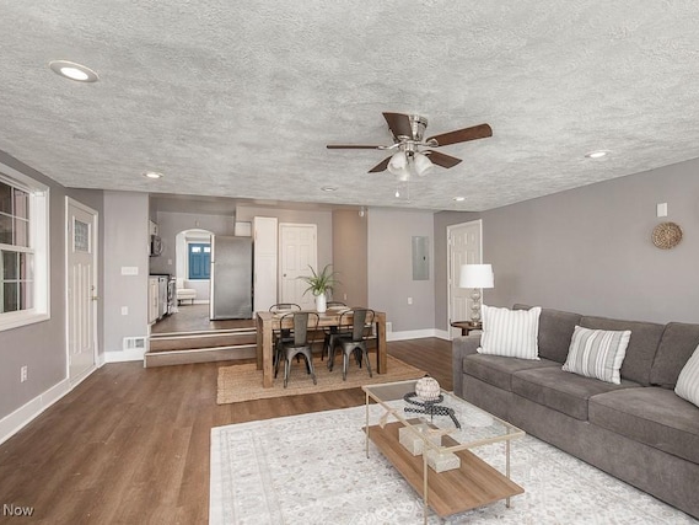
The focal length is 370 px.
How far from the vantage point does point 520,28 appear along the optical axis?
4.82 feet

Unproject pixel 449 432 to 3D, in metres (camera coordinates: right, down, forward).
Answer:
(0.56, 0.95, 2.08)

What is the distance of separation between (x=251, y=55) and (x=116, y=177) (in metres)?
2.88

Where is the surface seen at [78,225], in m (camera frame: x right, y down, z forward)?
(-3.29, -0.45, 4.61)

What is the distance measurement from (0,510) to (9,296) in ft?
6.13

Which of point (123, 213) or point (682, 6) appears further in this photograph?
point (123, 213)

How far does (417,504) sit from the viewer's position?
80.9 inches

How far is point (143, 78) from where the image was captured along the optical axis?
1866 millimetres

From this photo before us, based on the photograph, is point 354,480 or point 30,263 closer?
point 354,480

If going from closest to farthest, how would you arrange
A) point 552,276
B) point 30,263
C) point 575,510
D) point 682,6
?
1. point 682,6
2. point 575,510
3. point 30,263
4. point 552,276

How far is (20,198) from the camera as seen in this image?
3.49 metres

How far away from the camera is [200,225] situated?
8833 millimetres

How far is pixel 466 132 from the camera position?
2111mm

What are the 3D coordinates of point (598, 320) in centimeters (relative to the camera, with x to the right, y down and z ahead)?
(210, 49, 309)

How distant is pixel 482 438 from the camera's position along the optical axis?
2.00 metres

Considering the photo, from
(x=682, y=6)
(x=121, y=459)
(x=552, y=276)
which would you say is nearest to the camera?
(x=682, y=6)

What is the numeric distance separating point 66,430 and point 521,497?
344 cm

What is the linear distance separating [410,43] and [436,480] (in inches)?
85.3

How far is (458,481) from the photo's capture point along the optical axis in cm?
201

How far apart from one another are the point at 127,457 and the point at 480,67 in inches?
130

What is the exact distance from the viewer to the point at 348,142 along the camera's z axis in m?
2.79

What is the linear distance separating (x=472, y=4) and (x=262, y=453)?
113 inches

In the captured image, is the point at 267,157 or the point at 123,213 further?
the point at 123,213
